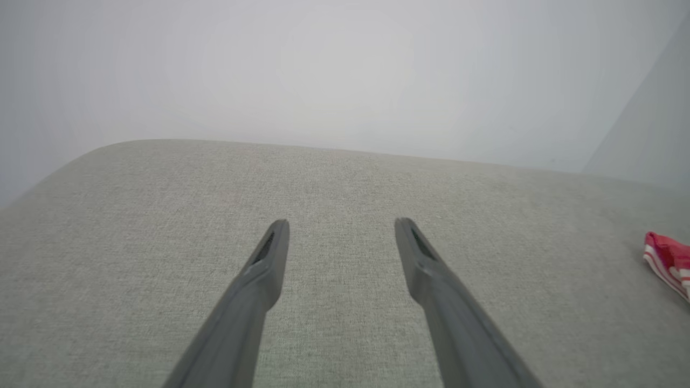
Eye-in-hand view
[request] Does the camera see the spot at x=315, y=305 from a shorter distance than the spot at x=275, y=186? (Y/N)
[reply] Y
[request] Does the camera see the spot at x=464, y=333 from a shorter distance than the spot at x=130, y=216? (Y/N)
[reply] Y
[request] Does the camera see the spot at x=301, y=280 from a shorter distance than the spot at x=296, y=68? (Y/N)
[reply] Y
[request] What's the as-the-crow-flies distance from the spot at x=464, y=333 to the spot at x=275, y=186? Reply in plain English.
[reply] Just about 262 mm.
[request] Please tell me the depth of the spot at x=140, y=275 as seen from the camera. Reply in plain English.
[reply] 193 mm from the camera.
